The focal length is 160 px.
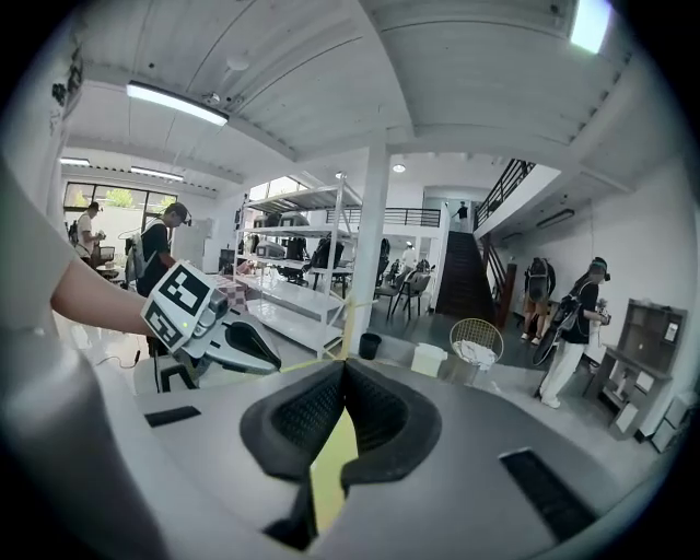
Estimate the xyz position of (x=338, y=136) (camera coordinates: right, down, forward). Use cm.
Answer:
(-15.9, -195.9, 188.7)

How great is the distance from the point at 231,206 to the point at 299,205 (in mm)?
4033

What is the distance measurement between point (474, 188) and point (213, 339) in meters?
8.333

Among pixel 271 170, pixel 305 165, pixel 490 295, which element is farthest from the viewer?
pixel 490 295

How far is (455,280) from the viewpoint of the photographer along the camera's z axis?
3.720 meters

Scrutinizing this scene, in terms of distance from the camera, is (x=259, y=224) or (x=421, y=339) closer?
(x=421, y=339)

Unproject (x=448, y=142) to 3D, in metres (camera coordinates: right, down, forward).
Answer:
(1.115, -1.514, 1.389)

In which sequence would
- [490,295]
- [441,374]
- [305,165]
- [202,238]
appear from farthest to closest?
[202,238] > [490,295] > [305,165] > [441,374]

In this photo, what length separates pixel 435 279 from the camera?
10.645 ft

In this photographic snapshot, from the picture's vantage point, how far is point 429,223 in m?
6.381

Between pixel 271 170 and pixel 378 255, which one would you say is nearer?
pixel 378 255

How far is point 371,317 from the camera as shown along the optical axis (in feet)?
8.519

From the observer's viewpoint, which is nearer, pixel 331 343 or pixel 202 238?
pixel 331 343

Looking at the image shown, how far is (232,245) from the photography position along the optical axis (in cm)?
479.0

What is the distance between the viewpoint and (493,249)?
356.8cm

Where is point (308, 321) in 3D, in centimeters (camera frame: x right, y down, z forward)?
(-60.0, 64.6, 233.9)

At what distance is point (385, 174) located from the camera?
71.80 inches

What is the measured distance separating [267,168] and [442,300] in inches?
180.01

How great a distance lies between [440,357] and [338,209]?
1741mm

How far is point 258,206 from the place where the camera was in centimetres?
224.5

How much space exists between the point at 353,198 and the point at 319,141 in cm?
121.5

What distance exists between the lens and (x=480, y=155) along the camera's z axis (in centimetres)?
396.1

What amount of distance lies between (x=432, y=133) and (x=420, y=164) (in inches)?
186.05
